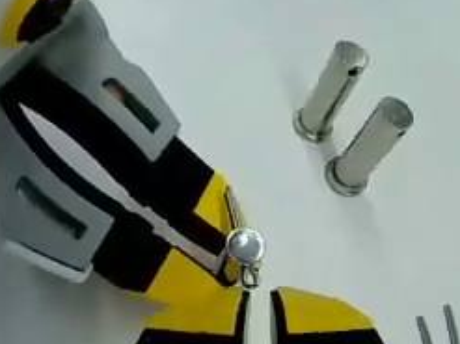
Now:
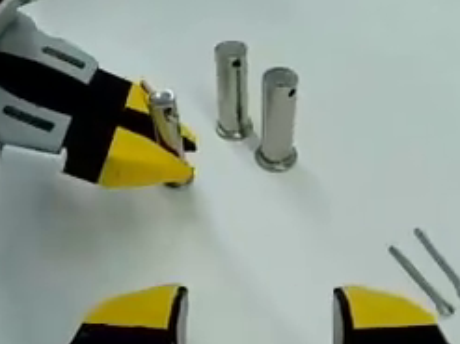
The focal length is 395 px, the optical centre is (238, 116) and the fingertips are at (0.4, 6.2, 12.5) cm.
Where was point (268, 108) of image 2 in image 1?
[366, 133]
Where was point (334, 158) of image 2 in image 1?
[400, 202]
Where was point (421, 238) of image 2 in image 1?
[447, 317]
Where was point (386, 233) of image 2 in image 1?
[421, 300]
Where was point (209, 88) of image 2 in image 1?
[306, 75]
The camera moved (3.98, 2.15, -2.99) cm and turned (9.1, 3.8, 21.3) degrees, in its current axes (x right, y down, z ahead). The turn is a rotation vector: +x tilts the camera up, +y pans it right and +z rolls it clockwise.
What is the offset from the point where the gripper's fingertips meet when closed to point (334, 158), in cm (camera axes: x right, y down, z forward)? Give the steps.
In image 1: (400, 202)
Lens distortion: too large to triangulate
Estimated depth: about 25.1 cm
Right of the camera: about 6.2 cm
Down from the camera: about 2.8 cm
From the fingertips = (right, down, depth) - fingertips = (6.2, 2.8, 25.1) - (0.4, 6.2, 12.5) = (5.8, -3.4, 12.6) cm
Would the fingertips close on that exact spot? no
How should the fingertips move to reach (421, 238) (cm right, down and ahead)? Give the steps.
In image 1: (447, 317)
Lens distortion: too large to triangulate
Estimated depth: about 20.0 cm
Right of the camera: about 10.4 cm
Down from the camera: about 7.0 cm
From the fingertips = (right, down, depth) - fingertips = (10.4, 7.0, 20.0) - (0.4, 6.2, 12.5) = (10.0, 0.8, 7.5) cm
Would the fingertips close on that exact spot? no
